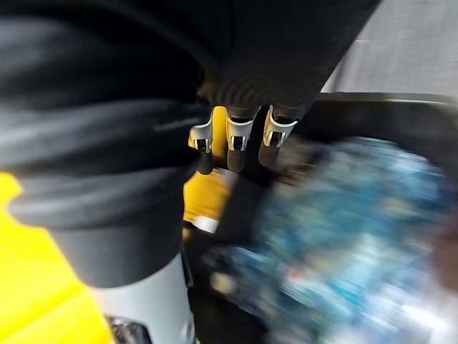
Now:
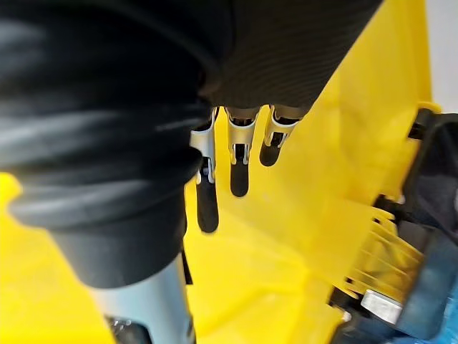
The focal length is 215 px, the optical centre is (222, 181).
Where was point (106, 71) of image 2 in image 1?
on the gripper
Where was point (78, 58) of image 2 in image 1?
on the gripper
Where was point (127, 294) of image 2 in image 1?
on the gripper
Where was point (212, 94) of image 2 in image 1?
on the gripper
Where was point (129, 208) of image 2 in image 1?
on the gripper
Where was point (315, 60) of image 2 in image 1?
on the gripper
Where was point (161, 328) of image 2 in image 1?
on the gripper
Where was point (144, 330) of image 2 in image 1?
on the gripper
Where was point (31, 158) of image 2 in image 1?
on the gripper
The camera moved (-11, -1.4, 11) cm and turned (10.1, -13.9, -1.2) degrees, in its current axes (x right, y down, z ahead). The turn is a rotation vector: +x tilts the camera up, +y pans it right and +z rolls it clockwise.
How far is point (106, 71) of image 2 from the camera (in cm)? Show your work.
In image 1: it moves with the camera, so can't triangulate
Estimated depth: about 3.8 cm
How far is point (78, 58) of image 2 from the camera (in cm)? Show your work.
In image 1: it moves with the camera, so can't triangulate
Estimated depth: about 3.6 cm
